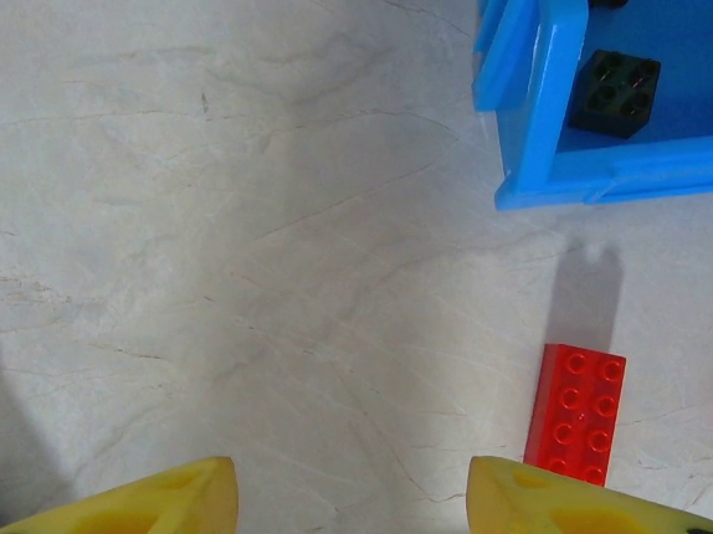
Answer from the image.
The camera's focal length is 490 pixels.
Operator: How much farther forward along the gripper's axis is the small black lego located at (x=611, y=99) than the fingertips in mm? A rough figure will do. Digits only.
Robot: 181
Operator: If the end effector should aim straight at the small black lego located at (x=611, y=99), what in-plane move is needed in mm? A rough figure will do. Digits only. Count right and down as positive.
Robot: [126, -57]
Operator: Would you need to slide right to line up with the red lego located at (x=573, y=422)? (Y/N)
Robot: Y
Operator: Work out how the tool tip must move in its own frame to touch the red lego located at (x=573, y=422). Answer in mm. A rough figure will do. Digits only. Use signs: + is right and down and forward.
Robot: [102, 75, 105]
